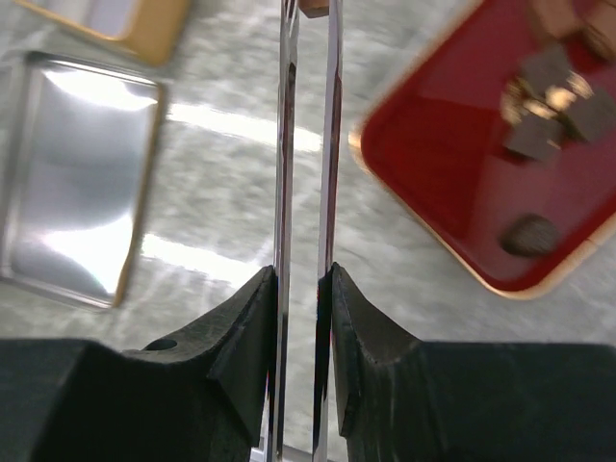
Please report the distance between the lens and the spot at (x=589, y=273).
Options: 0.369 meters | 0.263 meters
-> 0.263 meters
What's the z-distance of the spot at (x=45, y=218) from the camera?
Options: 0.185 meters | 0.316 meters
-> 0.316 meters
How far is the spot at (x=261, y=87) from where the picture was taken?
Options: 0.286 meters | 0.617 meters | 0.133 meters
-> 0.286 meters
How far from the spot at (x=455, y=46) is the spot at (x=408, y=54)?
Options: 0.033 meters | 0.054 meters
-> 0.033 meters
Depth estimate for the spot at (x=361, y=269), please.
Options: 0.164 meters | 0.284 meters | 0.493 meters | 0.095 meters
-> 0.284 meters
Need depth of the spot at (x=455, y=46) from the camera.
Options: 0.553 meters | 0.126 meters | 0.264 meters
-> 0.264 meters
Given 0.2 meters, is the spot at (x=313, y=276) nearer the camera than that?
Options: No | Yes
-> No
